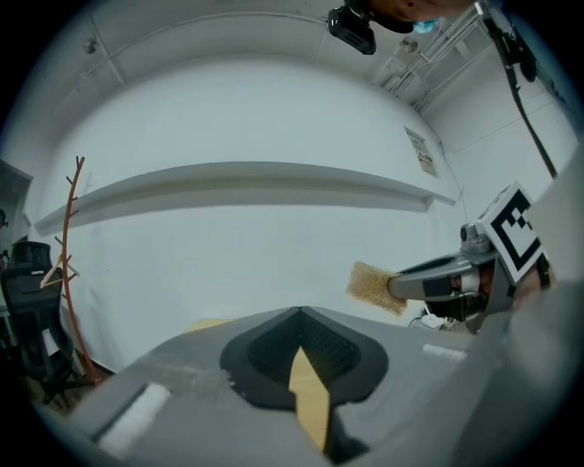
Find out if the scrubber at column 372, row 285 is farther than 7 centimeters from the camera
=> Yes
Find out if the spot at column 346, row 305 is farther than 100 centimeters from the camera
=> No
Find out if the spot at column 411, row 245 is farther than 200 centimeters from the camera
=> No
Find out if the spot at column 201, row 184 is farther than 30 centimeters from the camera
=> Yes
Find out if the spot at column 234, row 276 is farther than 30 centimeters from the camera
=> Yes
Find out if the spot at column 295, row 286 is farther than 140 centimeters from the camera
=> No
